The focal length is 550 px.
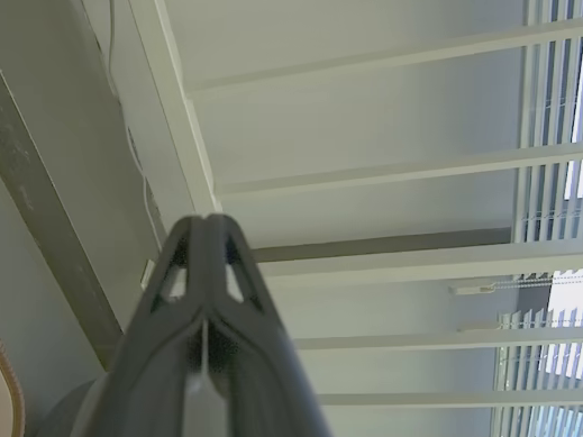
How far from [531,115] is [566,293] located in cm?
38.2

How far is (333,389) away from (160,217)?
549 millimetres

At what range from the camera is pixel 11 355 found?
2.303 ft

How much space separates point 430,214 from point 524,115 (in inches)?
12.24

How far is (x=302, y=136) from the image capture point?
1.08m

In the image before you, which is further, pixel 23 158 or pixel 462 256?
pixel 462 256

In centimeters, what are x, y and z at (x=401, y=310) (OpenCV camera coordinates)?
(23.1, 19.9, 126.0)

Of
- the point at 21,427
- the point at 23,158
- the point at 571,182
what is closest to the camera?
the point at 21,427

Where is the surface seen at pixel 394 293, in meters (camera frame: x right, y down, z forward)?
(0.216, 0.162, 1.255)

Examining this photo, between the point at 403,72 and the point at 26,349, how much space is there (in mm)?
769

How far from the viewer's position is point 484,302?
1148mm

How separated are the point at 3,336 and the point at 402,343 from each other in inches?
29.63

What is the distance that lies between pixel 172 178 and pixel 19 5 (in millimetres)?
482

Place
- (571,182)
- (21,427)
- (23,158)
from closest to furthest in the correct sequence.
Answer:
(21,427) → (23,158) → (571,182)

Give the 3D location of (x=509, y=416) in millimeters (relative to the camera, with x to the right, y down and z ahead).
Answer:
(453, 419, 1271)

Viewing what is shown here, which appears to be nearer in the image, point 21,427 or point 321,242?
point 21,427

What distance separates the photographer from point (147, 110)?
1018 millimetres

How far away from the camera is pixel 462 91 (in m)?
1.03

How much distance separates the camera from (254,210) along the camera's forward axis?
1.16m

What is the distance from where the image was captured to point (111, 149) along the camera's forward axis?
94.8 cm

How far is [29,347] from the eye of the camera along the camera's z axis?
0.75 metres

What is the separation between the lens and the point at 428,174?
885 millimetres

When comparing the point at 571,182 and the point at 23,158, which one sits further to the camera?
the point at 571,182
